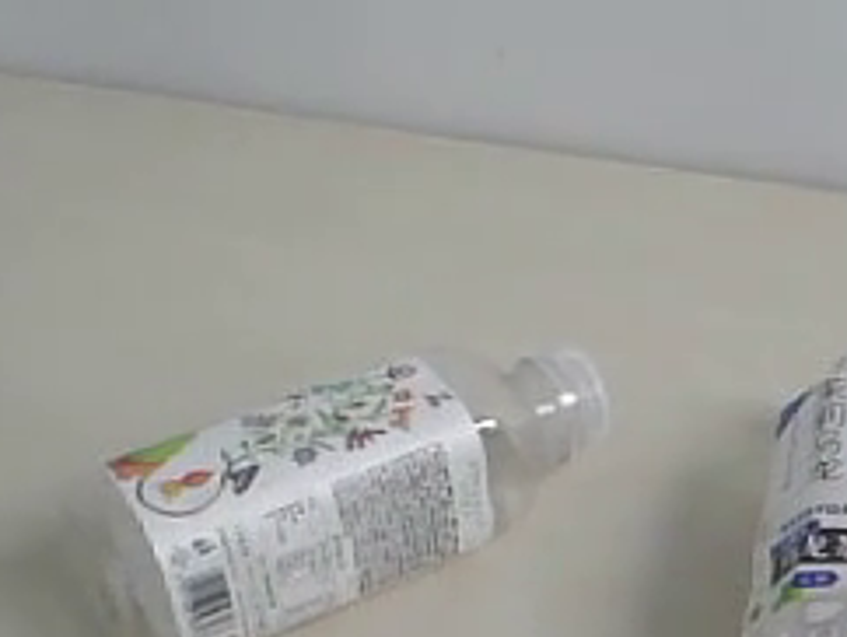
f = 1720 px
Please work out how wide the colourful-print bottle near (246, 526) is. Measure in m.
~0.070 m
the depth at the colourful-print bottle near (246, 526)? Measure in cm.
~53.5 cm
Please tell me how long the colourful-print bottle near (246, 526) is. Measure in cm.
~18.4 cm
